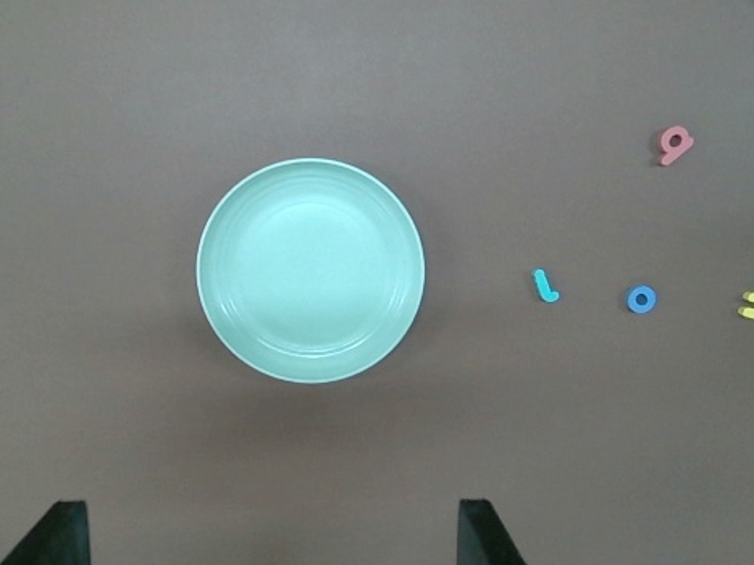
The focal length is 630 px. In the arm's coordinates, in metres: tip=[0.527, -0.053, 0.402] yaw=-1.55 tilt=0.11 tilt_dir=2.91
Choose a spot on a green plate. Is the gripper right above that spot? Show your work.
Green plate: at (312, 257)
Where the gripper would land: (316, 258)
Offset right in the image ~ -0.003 m
Offset up in the image ~ 0.001 m
Image right, in the arm's axes = (cos(yaw), sin(yaw)) = (cos(-1.55), sin(-1.55)) = (0.021, -1.000)
Image up, in the arm's axes = (-sin(yaw), cos(yaw)) = (1.000, 0.021)
Move = offset right * image right + offset up * image up = -0.003 * (0.021, -1.000) + 0.001 * (1.000, 0.021) = (0.001, 0.003) m
Goal = tip + move = (0.527, -0.053) + (0.001, 0.003) = (0.528, -0.050) m
Distance to move = sqrt(0.001**2 + 0.003**2) = 0.003 m
Lined up (within 0.02 m)? 0.003 < 0.02, so yes
